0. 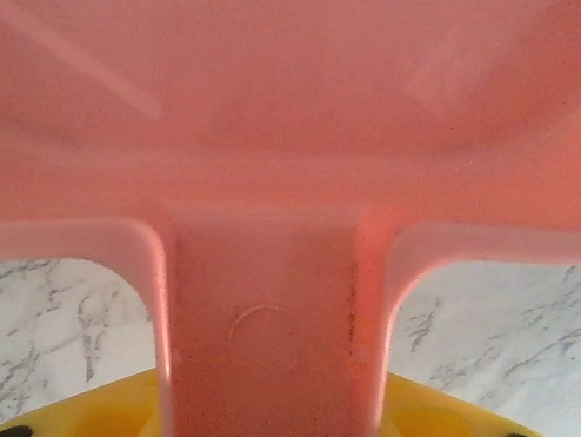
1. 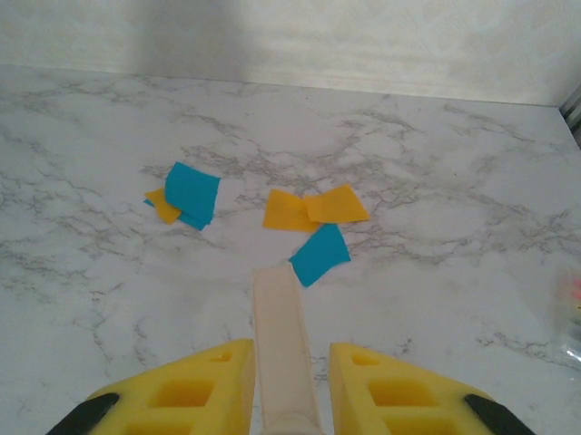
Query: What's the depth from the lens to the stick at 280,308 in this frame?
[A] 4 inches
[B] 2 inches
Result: [A] 4 inches
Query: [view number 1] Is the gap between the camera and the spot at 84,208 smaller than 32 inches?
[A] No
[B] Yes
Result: [B] Yes
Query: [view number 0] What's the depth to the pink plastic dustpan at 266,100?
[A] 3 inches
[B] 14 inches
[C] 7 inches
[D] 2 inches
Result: [A] 3 inches
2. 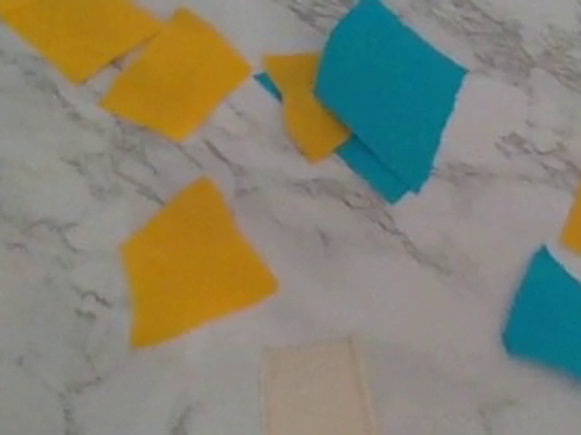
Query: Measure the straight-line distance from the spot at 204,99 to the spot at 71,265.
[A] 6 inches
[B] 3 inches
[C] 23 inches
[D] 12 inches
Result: [B] 3 inches
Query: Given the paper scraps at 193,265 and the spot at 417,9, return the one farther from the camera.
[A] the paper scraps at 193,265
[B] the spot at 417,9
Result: [B] the spot at 417,9
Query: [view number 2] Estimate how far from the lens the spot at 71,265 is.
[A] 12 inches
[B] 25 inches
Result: [A] 12 inches
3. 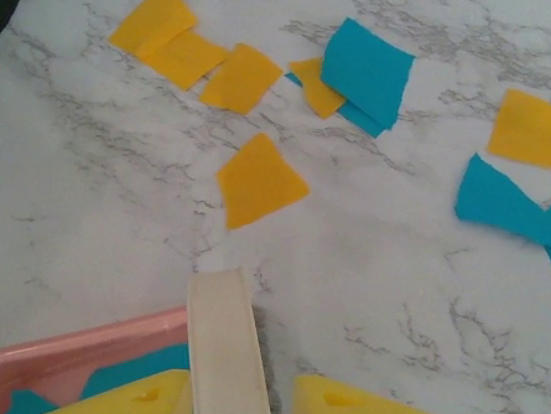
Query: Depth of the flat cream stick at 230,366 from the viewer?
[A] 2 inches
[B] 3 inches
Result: [B] 3 inches
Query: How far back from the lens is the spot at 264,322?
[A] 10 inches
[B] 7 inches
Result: [A] 10 inches
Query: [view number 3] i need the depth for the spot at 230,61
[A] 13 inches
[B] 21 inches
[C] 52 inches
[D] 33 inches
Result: [A] 13 inches
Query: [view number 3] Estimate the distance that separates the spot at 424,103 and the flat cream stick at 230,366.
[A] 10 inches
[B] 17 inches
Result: [A] 10 inches
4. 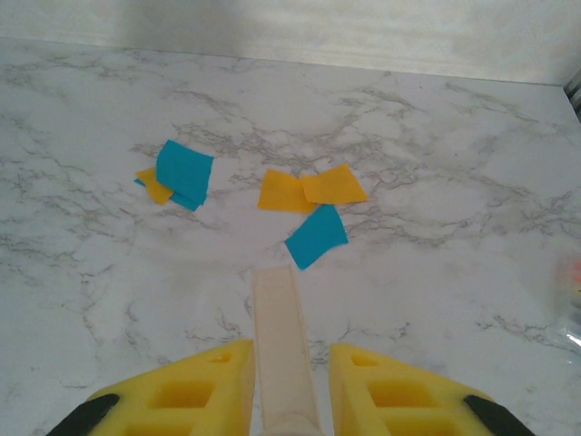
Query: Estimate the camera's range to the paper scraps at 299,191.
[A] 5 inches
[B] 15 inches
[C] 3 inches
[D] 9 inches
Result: [B] 15 inches
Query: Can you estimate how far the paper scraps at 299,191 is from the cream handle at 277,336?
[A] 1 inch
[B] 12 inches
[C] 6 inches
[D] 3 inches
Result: [B] 12 inches
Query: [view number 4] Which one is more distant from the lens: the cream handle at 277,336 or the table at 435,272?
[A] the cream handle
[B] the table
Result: [B] the table
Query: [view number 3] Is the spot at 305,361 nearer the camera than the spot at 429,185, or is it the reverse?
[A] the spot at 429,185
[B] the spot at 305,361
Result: [B] the spot at 305,361
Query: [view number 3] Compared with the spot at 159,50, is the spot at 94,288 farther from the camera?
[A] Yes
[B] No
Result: [B] No
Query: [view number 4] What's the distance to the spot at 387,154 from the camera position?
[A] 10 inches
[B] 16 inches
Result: [B] 16 inches
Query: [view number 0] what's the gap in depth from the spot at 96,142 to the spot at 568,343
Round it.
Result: 2 inches
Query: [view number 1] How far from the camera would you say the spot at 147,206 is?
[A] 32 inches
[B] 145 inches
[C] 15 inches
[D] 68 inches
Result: [C] 15 inches
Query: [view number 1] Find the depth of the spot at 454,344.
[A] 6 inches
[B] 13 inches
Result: [B] 13 inches
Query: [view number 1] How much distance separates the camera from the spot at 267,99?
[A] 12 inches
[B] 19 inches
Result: [B] 19 inches
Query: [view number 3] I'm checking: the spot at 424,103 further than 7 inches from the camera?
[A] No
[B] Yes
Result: [B] Yes
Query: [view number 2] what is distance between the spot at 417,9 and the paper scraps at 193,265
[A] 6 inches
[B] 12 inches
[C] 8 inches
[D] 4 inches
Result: [A] 6 inches
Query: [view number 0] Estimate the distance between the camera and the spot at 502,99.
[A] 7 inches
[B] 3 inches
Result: [B] 3 inches
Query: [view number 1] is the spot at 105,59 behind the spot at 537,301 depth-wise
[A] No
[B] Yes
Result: [B] Yes
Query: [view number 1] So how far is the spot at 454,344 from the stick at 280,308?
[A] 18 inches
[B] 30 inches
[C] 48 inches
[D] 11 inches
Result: [D] 11 inches
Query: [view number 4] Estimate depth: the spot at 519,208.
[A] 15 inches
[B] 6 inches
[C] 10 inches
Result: [A] 15 inches
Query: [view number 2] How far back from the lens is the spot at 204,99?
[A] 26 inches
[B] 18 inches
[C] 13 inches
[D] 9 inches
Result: [C] 13 inches
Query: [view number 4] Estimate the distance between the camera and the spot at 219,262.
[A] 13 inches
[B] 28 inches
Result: [A] 13 inches
